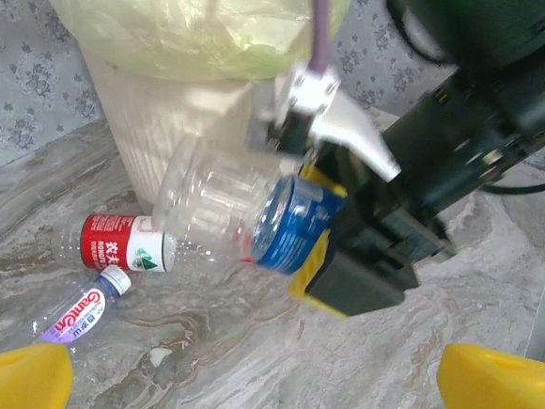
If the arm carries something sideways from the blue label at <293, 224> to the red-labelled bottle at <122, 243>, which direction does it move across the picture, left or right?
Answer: left
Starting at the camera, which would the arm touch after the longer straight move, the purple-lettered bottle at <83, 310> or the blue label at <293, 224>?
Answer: the purple-lettered bottle
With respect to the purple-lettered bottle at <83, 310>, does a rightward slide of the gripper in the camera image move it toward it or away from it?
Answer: away from it
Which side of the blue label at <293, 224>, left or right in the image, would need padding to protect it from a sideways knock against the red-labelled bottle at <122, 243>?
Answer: left
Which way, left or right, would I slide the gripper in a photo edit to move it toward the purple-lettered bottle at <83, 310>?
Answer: left
